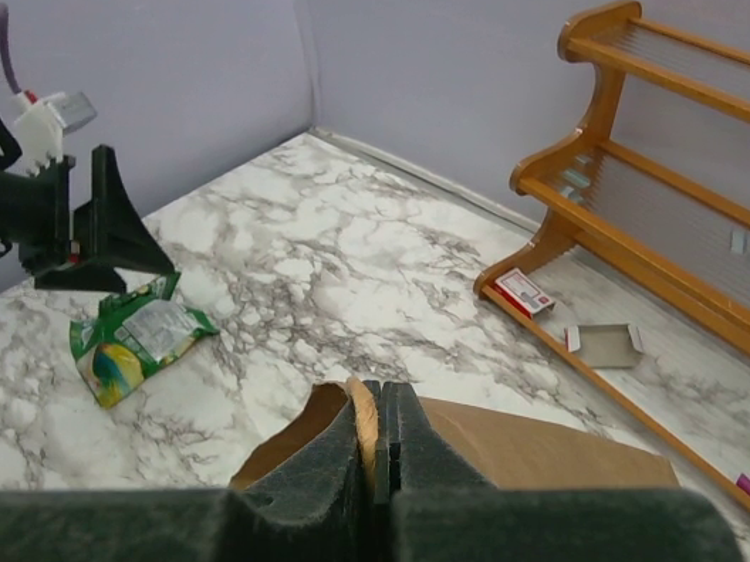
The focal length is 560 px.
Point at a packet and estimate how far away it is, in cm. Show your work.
Location: (142, 332)
Edges: (79, 372), (177, 304)
Size in pixels = sqrt((177 - 79)^2 + (372 - 304)^2) = 119 px
Physical size ≈ 12.6 cm
Depth = focal length * physical size / size in pixels = 560 * 12.6 / 119 = 59.3 cm
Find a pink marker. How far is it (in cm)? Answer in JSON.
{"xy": [745, 483], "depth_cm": 50.0}
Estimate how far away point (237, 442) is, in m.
0.564
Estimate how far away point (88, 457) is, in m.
0.555
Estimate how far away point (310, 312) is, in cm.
68.4
